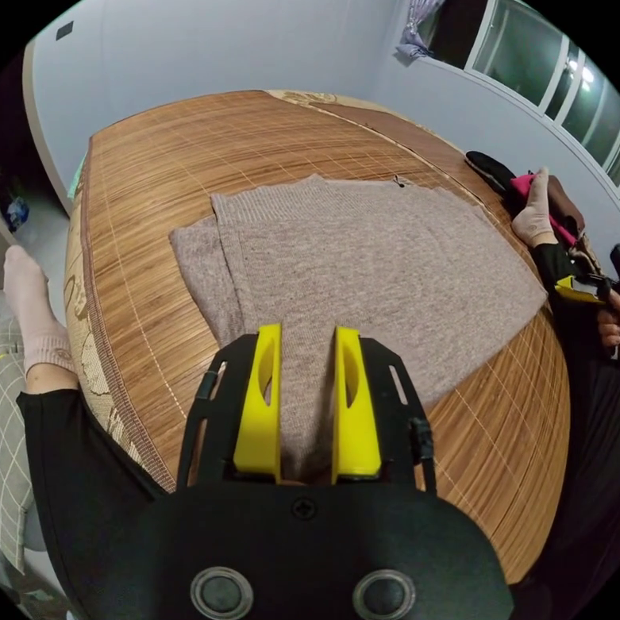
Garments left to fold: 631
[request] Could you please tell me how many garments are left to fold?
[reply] There are 631 garments left to fold.
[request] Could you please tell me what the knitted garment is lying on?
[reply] A brown slatted mat.
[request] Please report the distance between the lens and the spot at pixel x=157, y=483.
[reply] 12.6 centimeters
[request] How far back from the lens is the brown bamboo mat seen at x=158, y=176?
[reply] 34.3 centimeters
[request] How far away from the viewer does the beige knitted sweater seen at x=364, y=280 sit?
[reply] 25.4 centimeters
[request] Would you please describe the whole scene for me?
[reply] A greyish-beige knitted garment is spread out on a brown slatted mat covering a bed, with a black and yellow gripper in the foreground. A person in dark trousers and light socks sits with a leg on either side, and part of a second yellow-tipped tool is visible in their hand at the right. Behind are pale walls, with a window at the upper right.
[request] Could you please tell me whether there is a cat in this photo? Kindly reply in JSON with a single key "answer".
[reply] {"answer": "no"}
